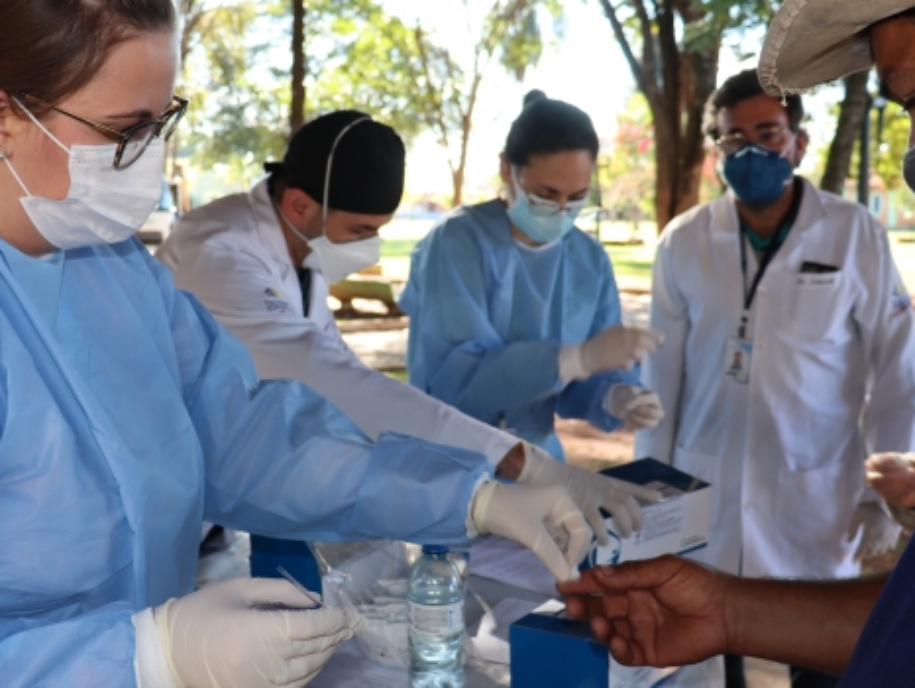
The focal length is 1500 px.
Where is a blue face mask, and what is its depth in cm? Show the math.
Location: (540, 215)
Edges: (513, 201), (570, 229)
Size in the image = sqrt((570 - 513)^2 + (229 - 201)^2) = 64 px
True size ≈ 9.9 cm
Depth = focal length * true size / size in the image = 1500 * 9.9 / 64 = 232.0 cm
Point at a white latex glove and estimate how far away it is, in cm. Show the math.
Location: (590, 492)
Edges: (525, 458), (641, 517)
Size in the image = sqrt((641 - 525)^2 + (517 - 458)^2) = 130 px
True size ≈ 14.3 cm
Depth = focal length * true size / size in the image = 1500 * 14.3 / 130 = 165.0 cm
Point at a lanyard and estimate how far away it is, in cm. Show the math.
Location: (766, 254)
Edges: (741, 337), (800, 181)
Size in the image = sqrt((800 - 741)^2 + (337 - 181)^2) = 167 px
True size ≈ 26.4 cm
Depth = focal length * true size / size in the image = 1500 * 26.4 / 167 = 237.1 cm
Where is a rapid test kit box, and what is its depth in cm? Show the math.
Location: (660, 516)
Edges: (593, 565), (699, 480)
Size in the image = sqrt((699 - 593)^2 + (565 - 480)^2) = 136 px
True size ≈ 15.3 cm
Depth = focal length * true size / size in the image = 1500 * 15.3 / 136 = 168.8 cm
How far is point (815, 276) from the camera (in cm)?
232.9
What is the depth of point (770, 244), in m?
2.400
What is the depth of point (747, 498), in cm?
239.4
